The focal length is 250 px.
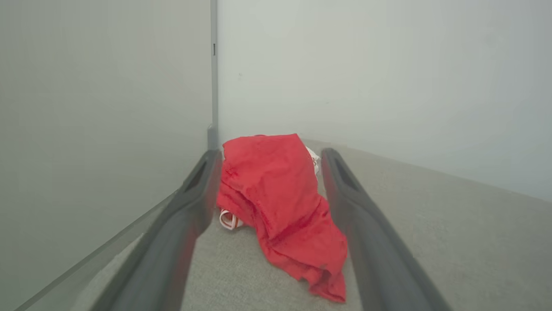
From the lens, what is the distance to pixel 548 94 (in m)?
0.486

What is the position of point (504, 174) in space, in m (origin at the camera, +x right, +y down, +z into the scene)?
(0.553, 0.046, 0.585)

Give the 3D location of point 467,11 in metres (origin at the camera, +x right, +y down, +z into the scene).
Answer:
(0.408, -0.305, 0.492)

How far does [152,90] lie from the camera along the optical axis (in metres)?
0.628

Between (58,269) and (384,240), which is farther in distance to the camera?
(58,269)

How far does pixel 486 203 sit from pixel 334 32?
499 mm

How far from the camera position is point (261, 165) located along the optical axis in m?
0.323

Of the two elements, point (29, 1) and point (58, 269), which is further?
point (58, 269)

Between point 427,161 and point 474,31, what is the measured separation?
320 millimetres

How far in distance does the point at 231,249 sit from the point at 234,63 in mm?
646

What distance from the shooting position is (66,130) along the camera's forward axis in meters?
0.466

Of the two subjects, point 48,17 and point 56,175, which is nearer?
point 48,17

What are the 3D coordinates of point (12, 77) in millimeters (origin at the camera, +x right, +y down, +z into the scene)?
(-407, -118, 362)

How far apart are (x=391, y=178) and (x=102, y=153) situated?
0.602m

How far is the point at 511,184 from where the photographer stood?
1.921ft

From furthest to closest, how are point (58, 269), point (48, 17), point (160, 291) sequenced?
point (58, 269), point (48, 17), point (160, 291)

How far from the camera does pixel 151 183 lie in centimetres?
73.2

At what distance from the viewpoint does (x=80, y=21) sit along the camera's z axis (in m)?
0.429

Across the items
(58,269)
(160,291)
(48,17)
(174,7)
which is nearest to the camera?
(160,291)

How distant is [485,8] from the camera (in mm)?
476

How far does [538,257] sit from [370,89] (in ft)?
1.541

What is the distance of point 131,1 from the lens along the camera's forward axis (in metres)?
0.505

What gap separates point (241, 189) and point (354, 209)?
0.233 m
